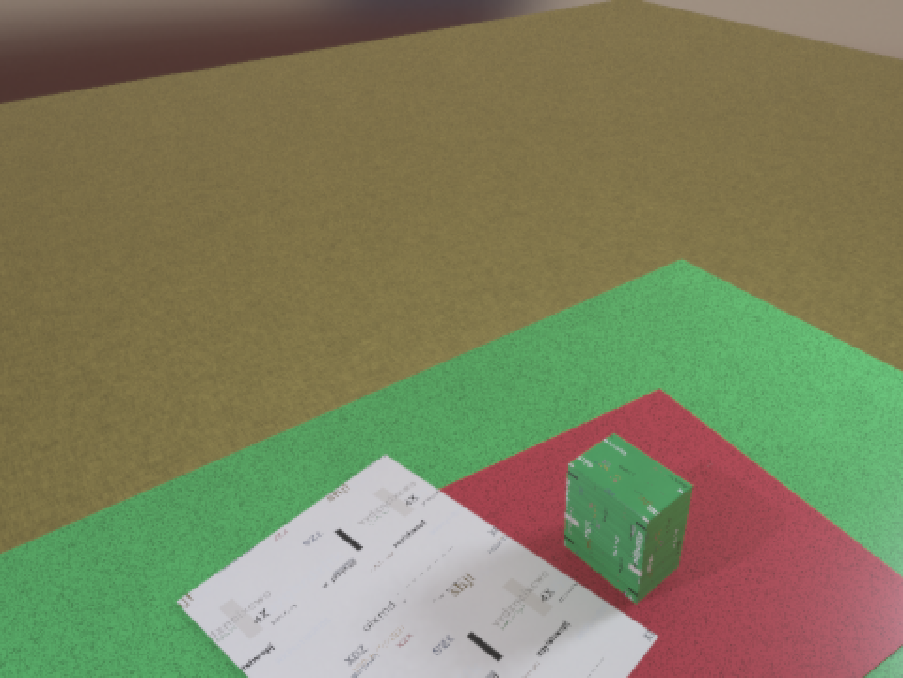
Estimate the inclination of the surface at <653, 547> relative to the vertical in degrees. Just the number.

0

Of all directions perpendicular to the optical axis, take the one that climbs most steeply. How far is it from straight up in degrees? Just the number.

35

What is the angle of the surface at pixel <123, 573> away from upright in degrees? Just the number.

90

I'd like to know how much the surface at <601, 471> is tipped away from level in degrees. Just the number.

1

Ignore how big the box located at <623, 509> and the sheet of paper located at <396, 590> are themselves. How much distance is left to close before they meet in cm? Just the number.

1.2

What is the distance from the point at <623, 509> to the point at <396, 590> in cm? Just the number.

19.1

